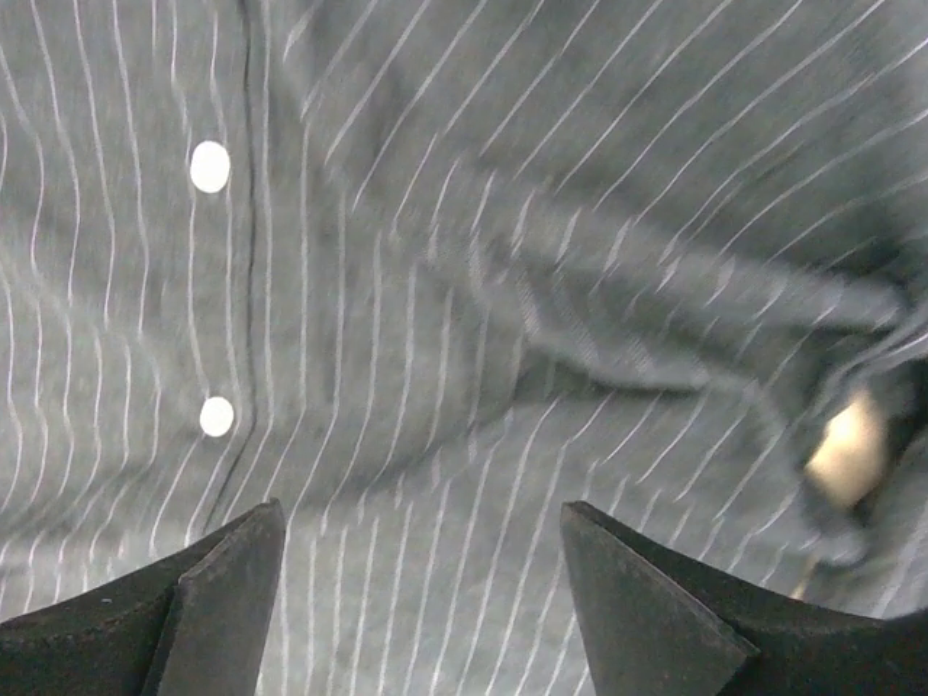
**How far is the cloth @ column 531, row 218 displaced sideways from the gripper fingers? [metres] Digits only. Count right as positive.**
0.032

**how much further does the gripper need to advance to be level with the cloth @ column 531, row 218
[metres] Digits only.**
0.075

